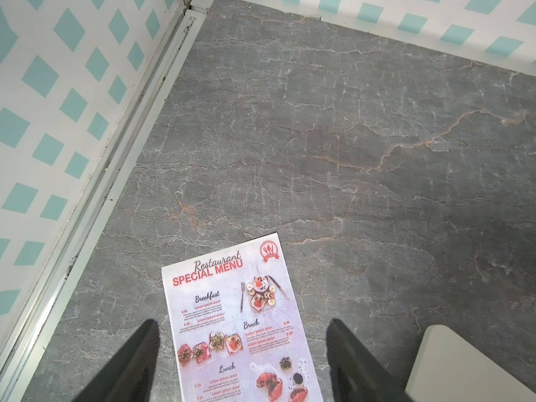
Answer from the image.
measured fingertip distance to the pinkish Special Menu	19.5 centimeters
